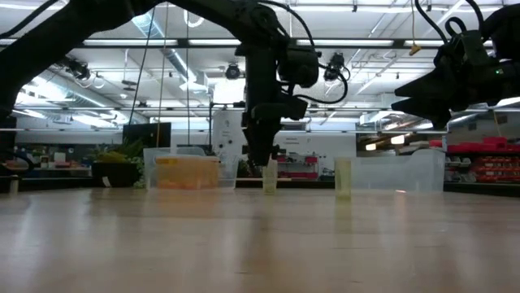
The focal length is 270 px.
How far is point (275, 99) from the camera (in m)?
0.47
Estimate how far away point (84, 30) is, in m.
0.42
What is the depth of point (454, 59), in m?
0.42
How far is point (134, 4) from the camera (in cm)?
48.3
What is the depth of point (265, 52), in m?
0.46
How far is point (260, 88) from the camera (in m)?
0.46
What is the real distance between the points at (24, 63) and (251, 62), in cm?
33.9
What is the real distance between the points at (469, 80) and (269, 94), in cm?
28.1
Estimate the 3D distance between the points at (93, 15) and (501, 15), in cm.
61.7
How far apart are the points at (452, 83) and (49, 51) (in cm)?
59.2
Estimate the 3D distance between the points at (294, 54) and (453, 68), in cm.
24.2
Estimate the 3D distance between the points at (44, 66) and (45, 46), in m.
0.04
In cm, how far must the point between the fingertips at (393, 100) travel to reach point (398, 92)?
2.7
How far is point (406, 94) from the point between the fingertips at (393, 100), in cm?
3.4
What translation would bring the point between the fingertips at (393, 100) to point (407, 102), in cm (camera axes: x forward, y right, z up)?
1.4, 3.1, -0.2
